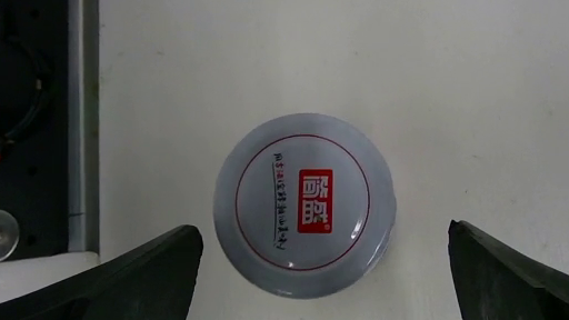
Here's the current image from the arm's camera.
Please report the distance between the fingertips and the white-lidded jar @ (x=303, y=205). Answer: 0.6 inches
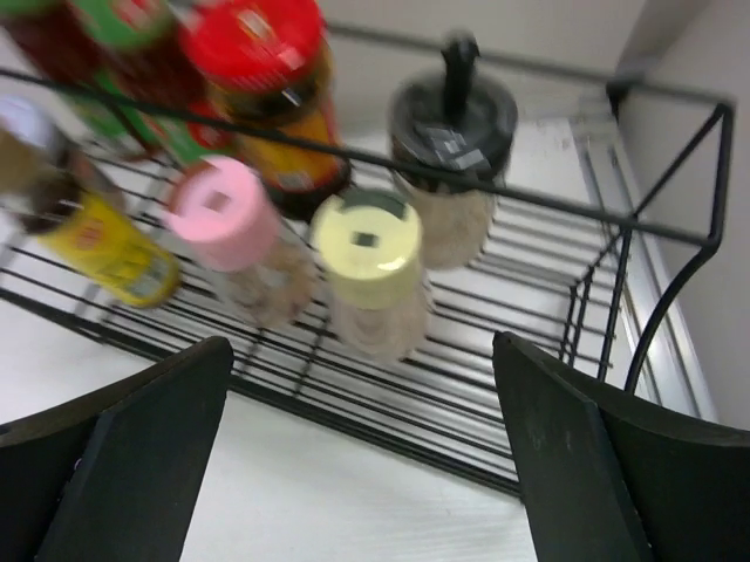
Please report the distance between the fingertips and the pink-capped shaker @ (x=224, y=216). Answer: 3.9 inches
